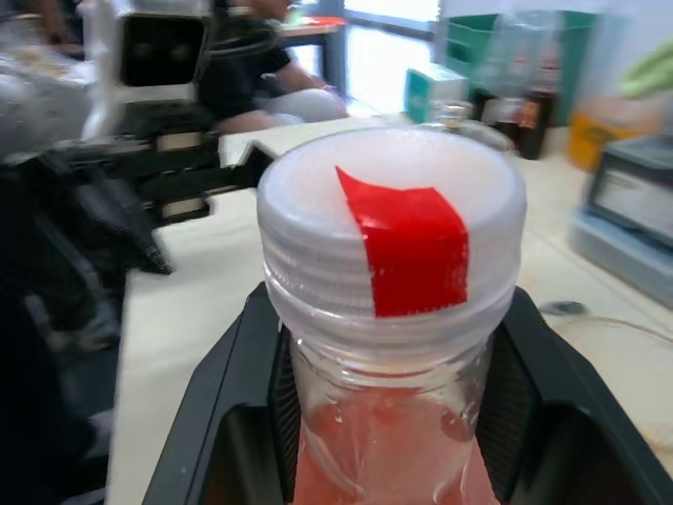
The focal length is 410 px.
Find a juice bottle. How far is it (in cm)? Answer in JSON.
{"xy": [393, 297], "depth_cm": 5.4}
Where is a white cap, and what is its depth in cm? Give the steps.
Pixel: (317, 263)
Edges: (263, 241), (521, 232)
Apparent size = sqrt((521 - 263)**2 + (241 - 232)**2) = 258 px
Real size ~ 3.7 cm
Distance = focal length * real size / apparent size = 410 * 3.7 / 258 = 5.9 cm
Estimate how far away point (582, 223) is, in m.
0.374
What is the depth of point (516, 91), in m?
0.530
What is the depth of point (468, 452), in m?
0.078
